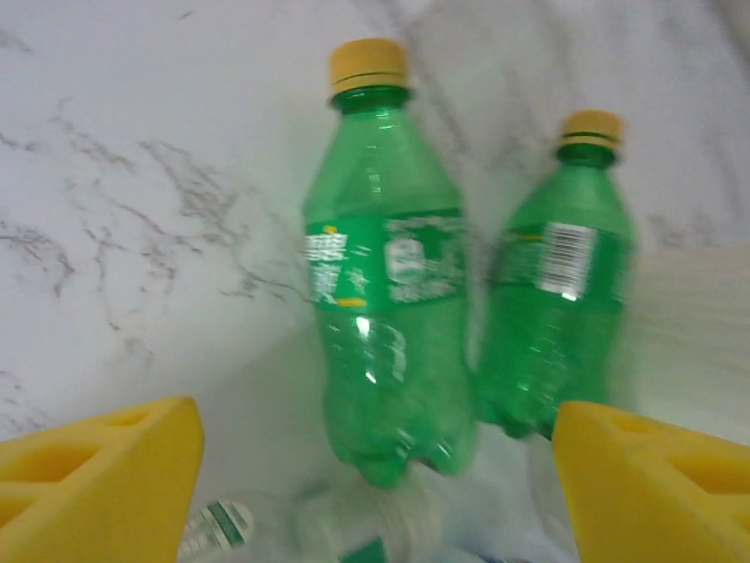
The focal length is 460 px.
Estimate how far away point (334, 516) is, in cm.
17.5
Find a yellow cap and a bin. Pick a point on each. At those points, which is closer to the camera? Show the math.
Yellow cap: at (369, 66), depth ≈ 16.0 cm
Bin: at (702, 329), depth ≈ 20.4 cm
Comparison: 16.0 < 20.4
Closer to the camera: yellow cap
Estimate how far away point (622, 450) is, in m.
0.071
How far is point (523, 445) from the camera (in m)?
0.265
